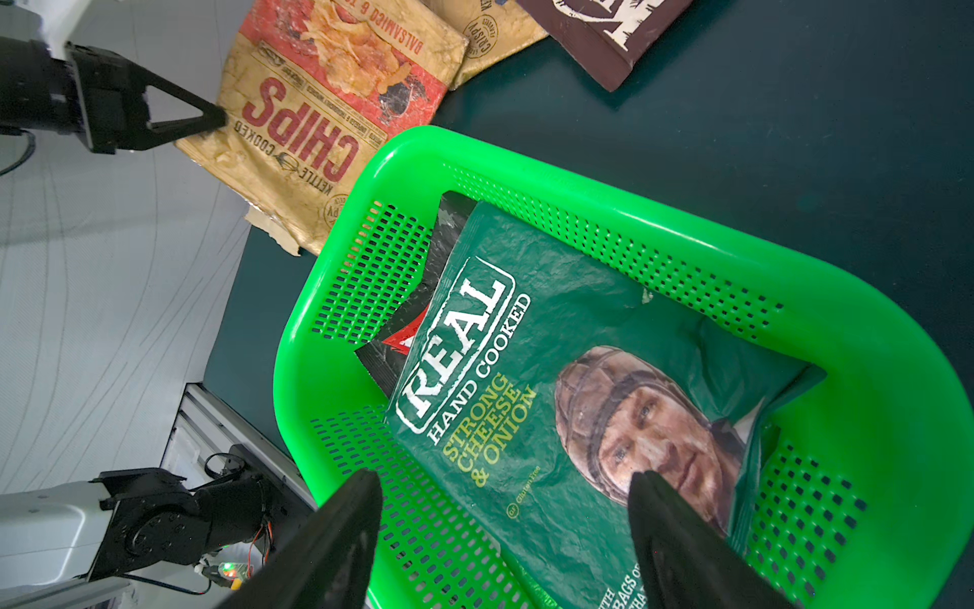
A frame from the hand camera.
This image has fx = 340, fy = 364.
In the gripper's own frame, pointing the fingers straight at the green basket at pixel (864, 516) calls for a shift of 14cm right and 4cm down.
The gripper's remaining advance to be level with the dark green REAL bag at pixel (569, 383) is 11cm.
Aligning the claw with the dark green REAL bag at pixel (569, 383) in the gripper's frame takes 4cm right and 6cm down.
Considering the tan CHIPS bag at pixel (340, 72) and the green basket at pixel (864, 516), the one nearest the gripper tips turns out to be the green basket.
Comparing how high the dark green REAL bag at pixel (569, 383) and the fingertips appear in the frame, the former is higher.
